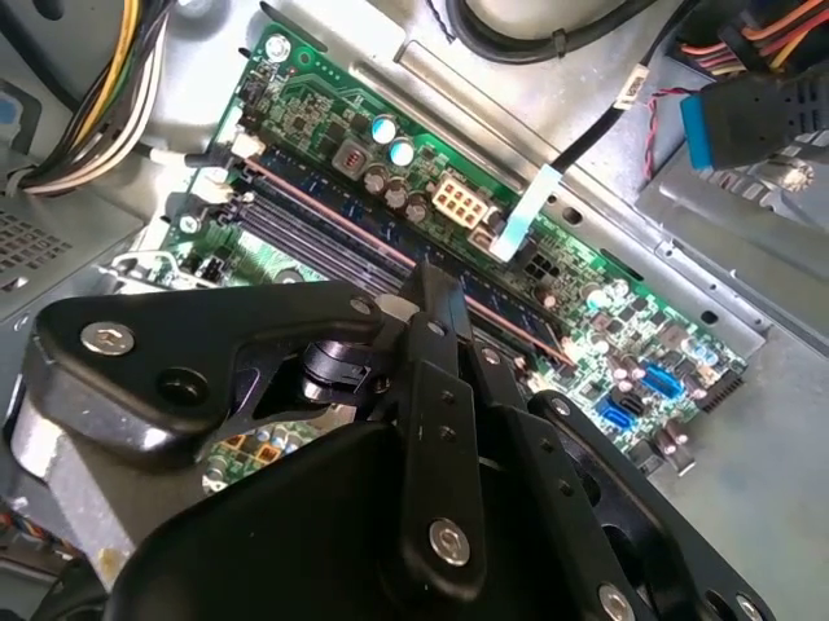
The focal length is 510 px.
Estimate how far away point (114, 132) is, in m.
0.179
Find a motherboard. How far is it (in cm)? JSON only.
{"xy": [334, 188], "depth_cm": 17.9}
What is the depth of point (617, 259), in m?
0.217
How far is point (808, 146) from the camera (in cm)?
13.1
